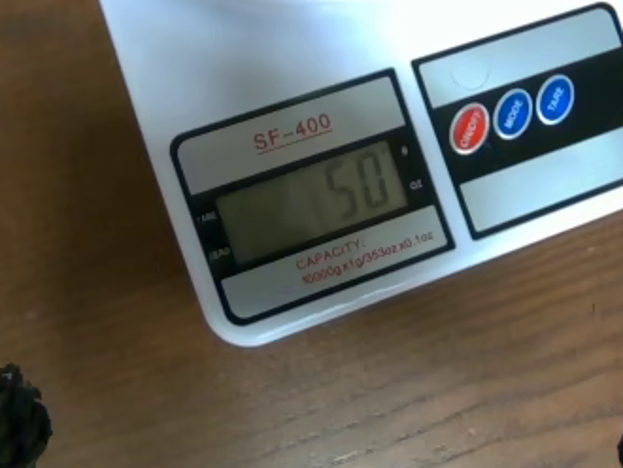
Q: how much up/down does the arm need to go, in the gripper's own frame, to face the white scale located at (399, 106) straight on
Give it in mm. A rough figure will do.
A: 19 up
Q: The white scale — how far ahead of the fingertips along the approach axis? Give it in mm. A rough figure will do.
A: 98
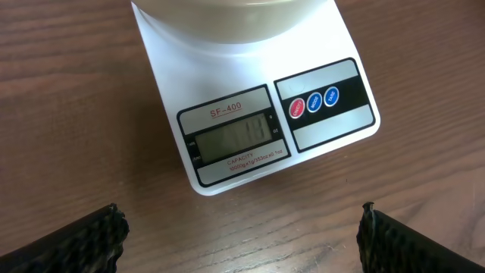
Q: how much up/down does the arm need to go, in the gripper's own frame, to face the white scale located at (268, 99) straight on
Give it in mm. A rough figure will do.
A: 19 up
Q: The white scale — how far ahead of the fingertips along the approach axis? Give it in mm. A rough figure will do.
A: 98
